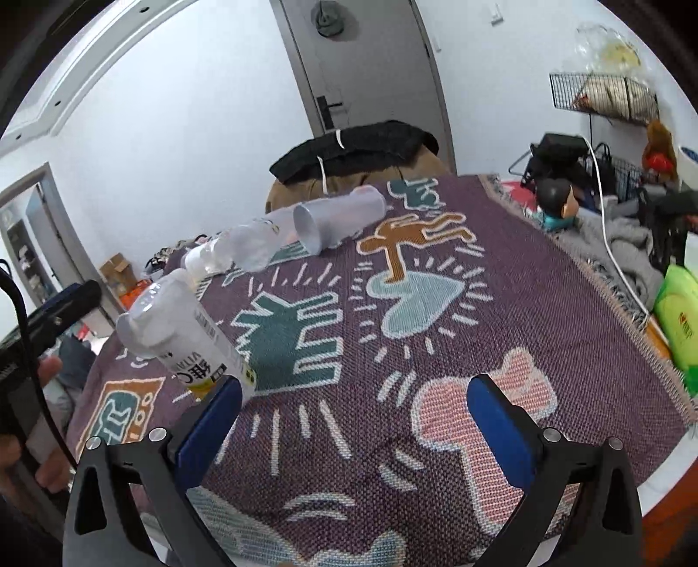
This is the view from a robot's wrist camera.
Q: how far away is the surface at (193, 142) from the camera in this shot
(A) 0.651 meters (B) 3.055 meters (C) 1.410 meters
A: (C)
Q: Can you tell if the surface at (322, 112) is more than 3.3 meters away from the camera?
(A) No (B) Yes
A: (A)
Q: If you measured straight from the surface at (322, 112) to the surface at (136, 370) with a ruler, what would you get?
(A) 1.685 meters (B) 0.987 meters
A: (A)
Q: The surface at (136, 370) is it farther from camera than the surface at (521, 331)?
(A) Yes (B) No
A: (A)
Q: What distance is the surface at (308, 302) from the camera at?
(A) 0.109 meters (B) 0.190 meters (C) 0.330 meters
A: (C)
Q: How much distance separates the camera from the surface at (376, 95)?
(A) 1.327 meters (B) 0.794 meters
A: (A)
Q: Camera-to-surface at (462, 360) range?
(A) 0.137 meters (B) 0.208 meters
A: (B)
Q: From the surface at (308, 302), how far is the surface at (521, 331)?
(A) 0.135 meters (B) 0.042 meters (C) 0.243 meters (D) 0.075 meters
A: (C)
